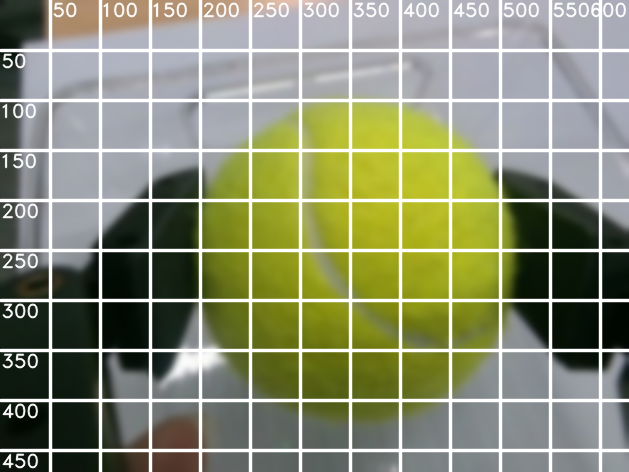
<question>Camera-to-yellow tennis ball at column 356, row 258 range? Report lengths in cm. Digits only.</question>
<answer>7</answer>
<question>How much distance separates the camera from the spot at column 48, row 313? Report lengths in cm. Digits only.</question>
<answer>7</answer>
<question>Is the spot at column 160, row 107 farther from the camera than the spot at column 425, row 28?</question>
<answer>No.</answer>
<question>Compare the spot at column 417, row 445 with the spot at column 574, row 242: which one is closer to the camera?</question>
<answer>spot at column 574, row 242</answer>
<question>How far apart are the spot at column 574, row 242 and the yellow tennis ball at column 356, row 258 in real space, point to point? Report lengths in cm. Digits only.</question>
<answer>4</answer>
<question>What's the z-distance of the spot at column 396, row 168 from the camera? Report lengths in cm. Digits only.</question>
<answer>8</answer>
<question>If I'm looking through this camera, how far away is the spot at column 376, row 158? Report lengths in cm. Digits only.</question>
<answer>8</answer>
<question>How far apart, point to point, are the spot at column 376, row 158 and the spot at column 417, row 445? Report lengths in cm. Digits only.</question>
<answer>12</answer>
